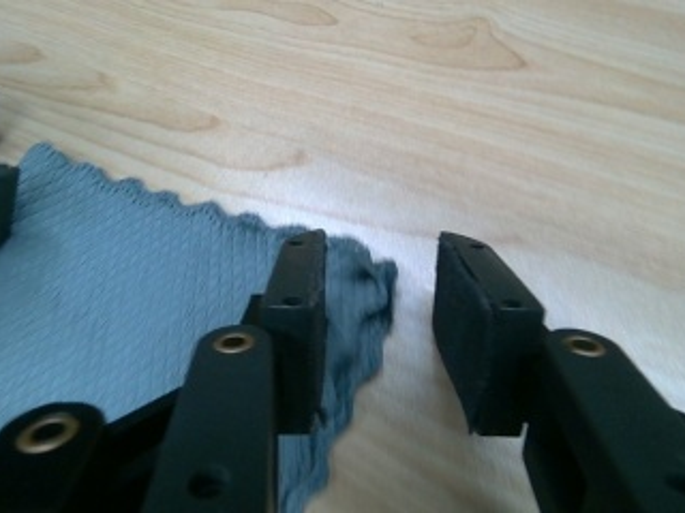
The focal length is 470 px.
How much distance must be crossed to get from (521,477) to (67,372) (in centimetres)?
9.9

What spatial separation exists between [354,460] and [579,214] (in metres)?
0.084

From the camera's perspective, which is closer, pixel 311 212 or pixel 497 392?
pixel 497 392

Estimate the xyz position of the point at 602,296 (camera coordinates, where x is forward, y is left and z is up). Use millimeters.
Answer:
(111, -63, -10)

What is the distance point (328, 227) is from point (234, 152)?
4.1 cm

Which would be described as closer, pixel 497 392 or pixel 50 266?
pixel 497 392

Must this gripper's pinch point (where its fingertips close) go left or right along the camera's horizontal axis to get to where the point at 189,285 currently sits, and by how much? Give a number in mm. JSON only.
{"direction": "left", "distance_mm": 44}

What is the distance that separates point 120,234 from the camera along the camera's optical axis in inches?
4.66

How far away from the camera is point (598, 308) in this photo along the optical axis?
0.361ft

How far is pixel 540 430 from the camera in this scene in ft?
0.220

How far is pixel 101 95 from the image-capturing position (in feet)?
0.529

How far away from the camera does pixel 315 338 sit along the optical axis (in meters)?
0.073

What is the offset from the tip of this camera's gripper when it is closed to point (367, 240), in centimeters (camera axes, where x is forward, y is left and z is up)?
(1.2, 0.3, 1.1)

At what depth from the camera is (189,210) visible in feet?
0.431

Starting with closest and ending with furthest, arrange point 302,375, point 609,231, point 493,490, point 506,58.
1. point 302,375
2. point 493,490
3. point 609,231
4. point 506,58

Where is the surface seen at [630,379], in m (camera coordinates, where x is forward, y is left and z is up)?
(0.060, -0.037, -0.016)

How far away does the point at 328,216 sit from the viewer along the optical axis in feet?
0.425

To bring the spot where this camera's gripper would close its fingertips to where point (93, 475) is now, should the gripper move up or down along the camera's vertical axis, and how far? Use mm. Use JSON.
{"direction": "down", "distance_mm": 19}

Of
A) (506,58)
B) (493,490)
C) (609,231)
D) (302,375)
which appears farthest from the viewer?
(506,58)

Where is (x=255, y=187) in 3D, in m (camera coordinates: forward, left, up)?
(0.136, 0.025, 0.020)

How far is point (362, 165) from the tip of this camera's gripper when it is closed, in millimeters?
41

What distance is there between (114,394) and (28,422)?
41 mm

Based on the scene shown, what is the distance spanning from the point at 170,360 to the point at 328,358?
0.035 metres

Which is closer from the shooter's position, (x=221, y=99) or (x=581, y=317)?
(x=581, y=317)

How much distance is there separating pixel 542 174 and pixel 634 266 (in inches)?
1.32

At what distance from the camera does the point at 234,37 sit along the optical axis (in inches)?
6.60

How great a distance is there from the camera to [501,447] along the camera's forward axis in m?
0.099
